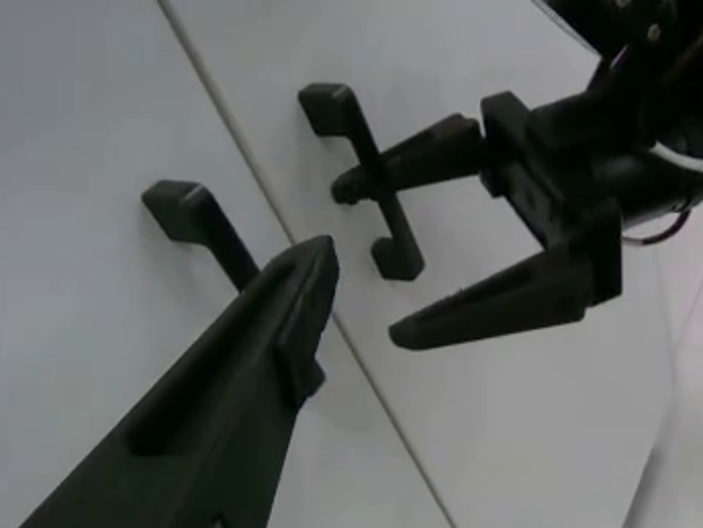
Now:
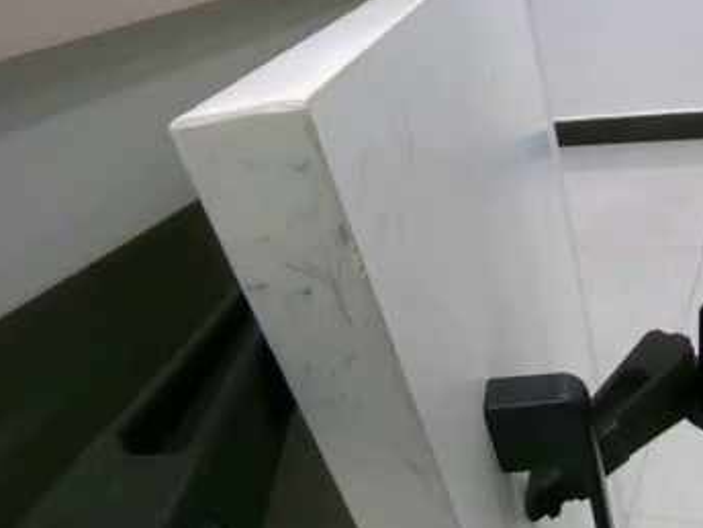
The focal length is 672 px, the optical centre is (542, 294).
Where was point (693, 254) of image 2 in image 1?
out of view
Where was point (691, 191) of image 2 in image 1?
out of view
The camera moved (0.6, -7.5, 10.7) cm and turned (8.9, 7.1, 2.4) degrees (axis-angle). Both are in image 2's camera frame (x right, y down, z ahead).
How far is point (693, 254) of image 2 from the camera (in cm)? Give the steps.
In image 1: out of view, so can't triangulate
Depth by eye ≈ 143.8 cm
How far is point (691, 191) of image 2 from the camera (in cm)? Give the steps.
In image 1: out of view, so can't triangulate
Depth by eye ≈ 161.8 cm
